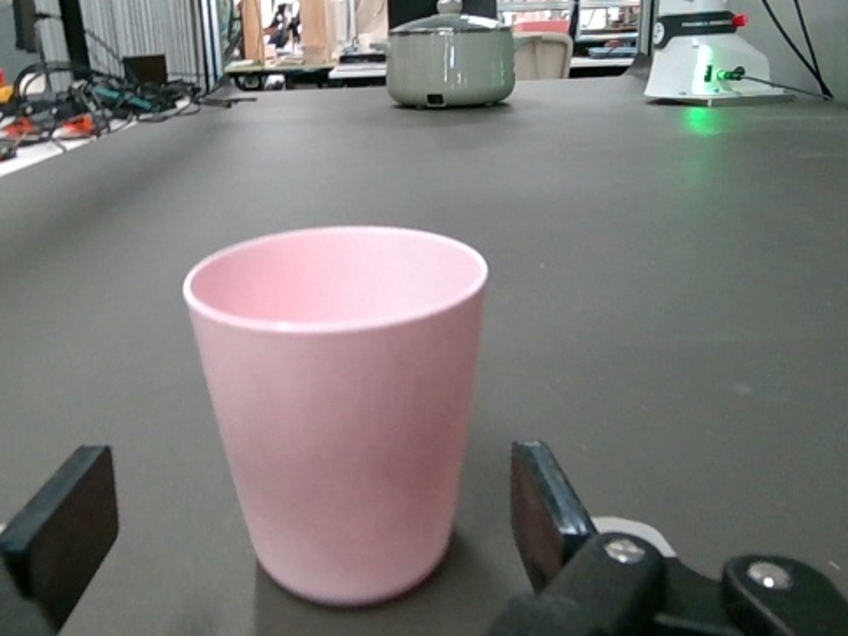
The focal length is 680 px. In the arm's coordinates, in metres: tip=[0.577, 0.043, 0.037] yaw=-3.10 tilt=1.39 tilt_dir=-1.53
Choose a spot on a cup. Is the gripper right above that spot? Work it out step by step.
Cup: at (339, 405)
Where the gripper would land: (325, 568)
Offset right in the picture ≈ 0.008 m
Offset up in the picture ≈ -0.015 m, ignoring height (the point only appears above the landing spot because of the viewpoint)
Picture right, in the arm's axes = (cos(yaw), sin(yaw)) = (cos(-3.10), sin(-3.10)) = (-0.999, -0.042)
Picture up, in the arm's axes = (-sin(yaw), cos(yaw)) = (0.042, -0.999)
Move = offset right × picture right + offset up × picture up = 0.008 × (-0.999, -0.042) + (-0.015) × (0.042, -0.999) = (-0.009, 0.015) m
New position = tip + move = (0.577, 0.043) + (-0.009, 0.015) = (0.568, 0.058) m
Distance to move = √((-0.009)² + 0.015²) = 0.017 m
Lined up (within 0.02 m)? 0.017 < 0.02, so yes
